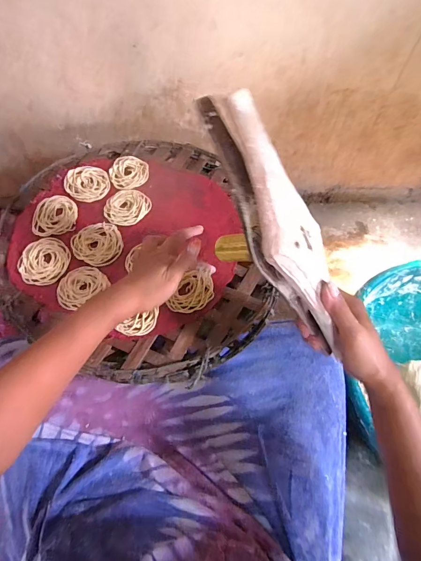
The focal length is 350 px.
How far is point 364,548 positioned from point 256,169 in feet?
1.885

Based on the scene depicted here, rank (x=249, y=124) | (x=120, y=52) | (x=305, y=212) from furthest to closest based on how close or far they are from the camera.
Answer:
(x=120, y=52) → (x=305, y=212) → (x=249, y=124)

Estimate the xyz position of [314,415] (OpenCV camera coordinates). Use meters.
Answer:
(0.152, 0.197, 0.504)

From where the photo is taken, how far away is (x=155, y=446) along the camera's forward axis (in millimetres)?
521

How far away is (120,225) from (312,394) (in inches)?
15.36

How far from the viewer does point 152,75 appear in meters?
0.630

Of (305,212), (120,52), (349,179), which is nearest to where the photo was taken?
(305,212)

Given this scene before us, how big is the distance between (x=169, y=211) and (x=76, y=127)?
0.317m

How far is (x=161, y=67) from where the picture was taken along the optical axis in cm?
61.8

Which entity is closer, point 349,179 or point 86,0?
point 86,0

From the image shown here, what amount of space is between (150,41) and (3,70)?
26.1 centimetres

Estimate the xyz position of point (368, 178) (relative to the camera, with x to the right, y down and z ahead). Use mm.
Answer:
(415, -270, 912)

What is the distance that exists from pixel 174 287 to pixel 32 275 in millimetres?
225

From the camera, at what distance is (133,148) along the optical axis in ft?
2.051

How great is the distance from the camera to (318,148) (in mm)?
816

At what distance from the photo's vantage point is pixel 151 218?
1.818 feet

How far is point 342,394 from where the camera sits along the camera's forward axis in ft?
1.768

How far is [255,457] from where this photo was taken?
0.479 m

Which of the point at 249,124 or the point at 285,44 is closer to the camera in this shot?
the point at 249,124

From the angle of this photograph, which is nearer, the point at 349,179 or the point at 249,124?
the point at 249,124

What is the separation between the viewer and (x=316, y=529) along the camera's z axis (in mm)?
441

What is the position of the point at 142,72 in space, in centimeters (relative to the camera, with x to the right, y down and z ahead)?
(-12.3, -37.6, 62.7)

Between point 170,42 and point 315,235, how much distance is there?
0.458 meters
